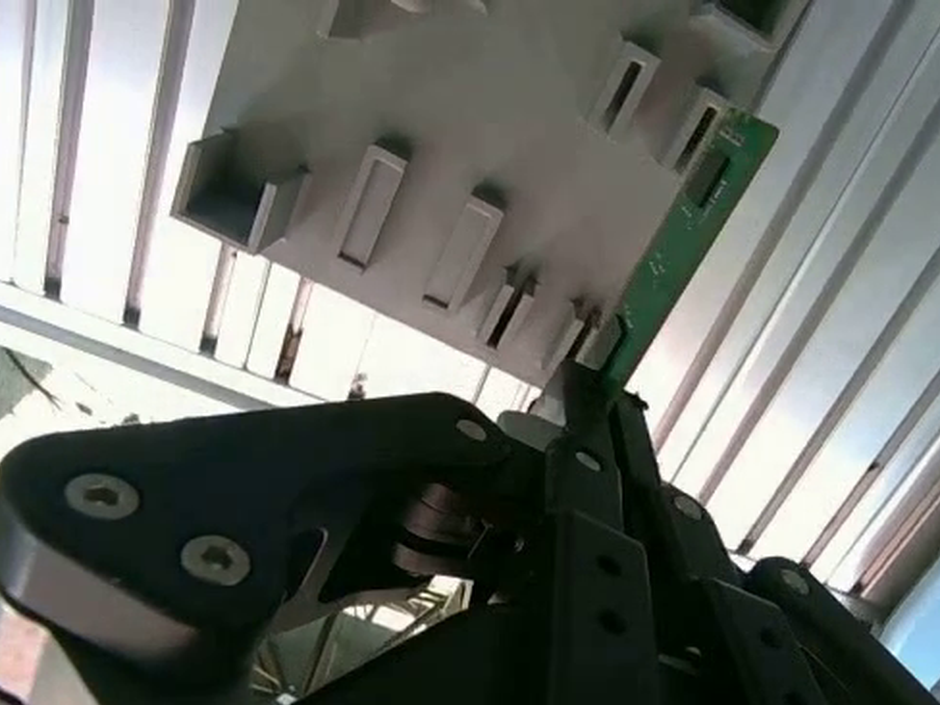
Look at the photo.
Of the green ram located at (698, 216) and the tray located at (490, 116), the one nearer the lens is the green ram.
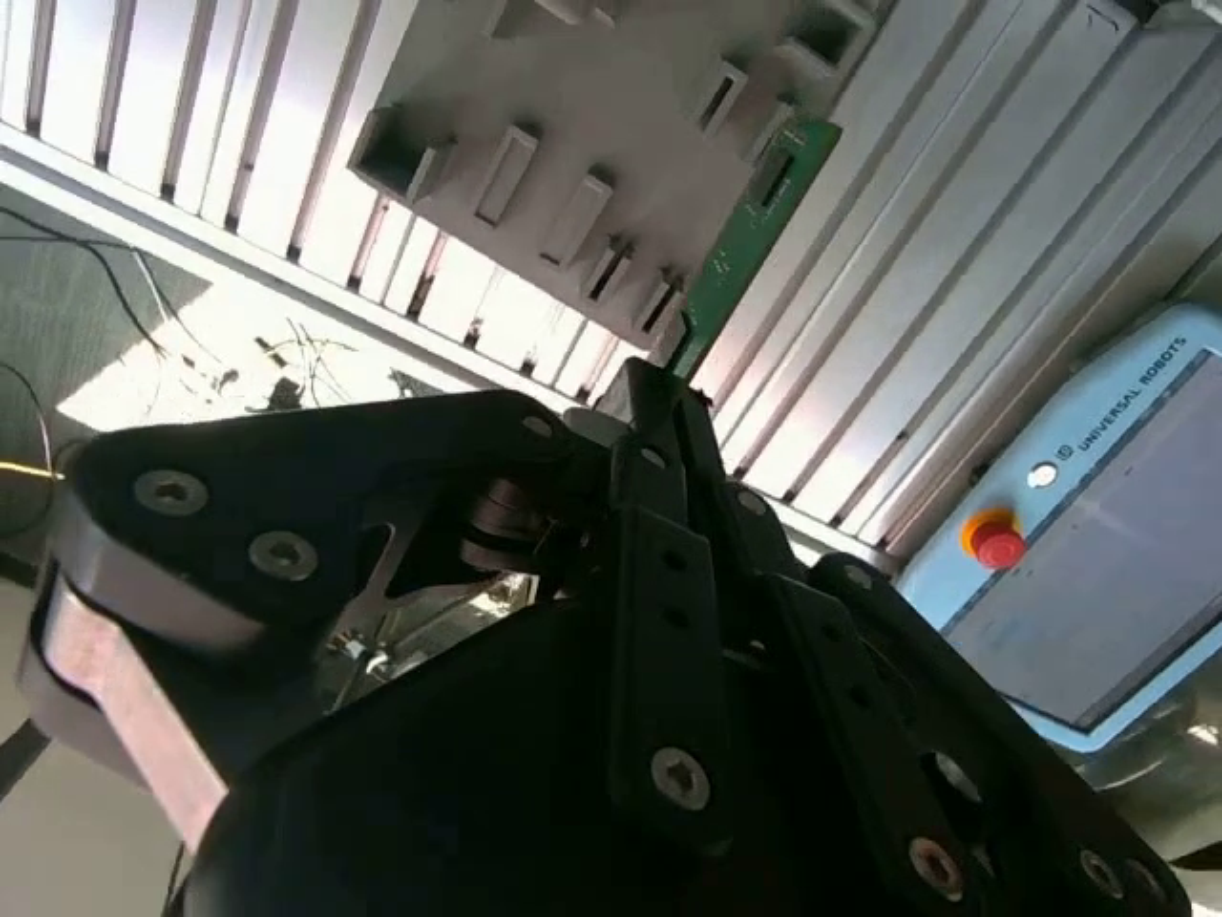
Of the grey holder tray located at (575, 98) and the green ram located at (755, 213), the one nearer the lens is the green ram.
